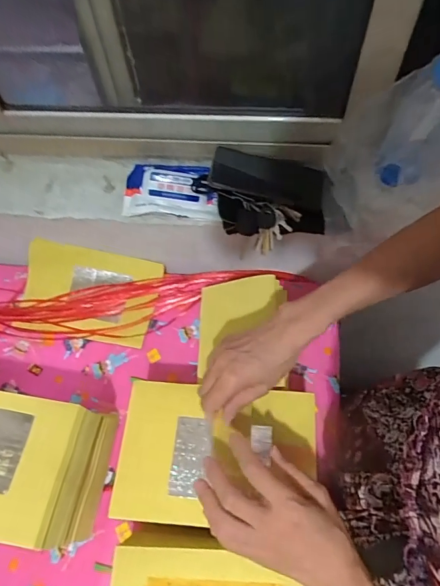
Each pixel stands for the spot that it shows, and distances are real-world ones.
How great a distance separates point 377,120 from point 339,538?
1.460 ft

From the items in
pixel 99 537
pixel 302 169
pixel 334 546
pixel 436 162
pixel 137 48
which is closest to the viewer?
pixel 334 546

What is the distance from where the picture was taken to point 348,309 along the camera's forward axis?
0.408m

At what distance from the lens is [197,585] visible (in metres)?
0.434

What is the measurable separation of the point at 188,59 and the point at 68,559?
1.379 metres

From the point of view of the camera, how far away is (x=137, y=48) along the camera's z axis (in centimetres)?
132.3

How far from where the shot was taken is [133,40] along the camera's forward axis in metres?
1.276

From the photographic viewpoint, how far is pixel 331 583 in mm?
332

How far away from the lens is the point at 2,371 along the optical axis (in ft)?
2.184

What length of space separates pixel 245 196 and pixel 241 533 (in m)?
0.424

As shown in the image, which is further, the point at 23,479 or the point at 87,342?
the point at 87,342

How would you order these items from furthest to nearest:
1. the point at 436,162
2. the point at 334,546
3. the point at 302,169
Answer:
the point at 302,169 > the point at 436,162 > the point at 334,546

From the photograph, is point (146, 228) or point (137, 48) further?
point (137, 48)

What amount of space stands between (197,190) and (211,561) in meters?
0.488

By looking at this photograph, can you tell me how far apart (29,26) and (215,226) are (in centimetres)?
41.7

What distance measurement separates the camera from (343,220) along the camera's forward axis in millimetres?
571

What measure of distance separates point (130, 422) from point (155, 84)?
1366 mm

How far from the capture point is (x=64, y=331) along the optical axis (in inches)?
27.14

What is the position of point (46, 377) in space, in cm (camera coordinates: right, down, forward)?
(-28.6, 14.0, 66.2)

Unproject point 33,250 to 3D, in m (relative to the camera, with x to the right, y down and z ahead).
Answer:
(-0.327, -0.075, 0.704)

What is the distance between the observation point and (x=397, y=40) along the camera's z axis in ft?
1.774

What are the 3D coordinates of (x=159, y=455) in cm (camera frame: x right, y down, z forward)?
(-7.5, 20.2, 49.8)

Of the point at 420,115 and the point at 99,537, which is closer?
the point at 420,115
